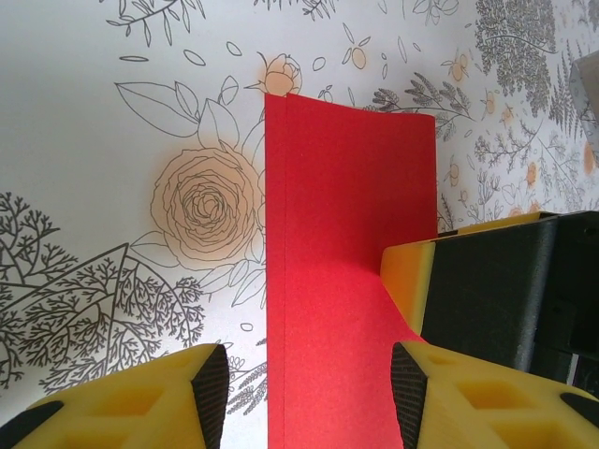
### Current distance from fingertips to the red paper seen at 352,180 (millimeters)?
91 millimeters

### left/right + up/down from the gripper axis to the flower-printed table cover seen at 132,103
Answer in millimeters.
Left: 52 millimeters / up: 58 millimeters

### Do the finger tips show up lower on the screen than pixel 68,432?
No

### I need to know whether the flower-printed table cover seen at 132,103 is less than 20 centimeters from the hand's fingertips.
Yes

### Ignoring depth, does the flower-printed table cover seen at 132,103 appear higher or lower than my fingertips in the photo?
Higher

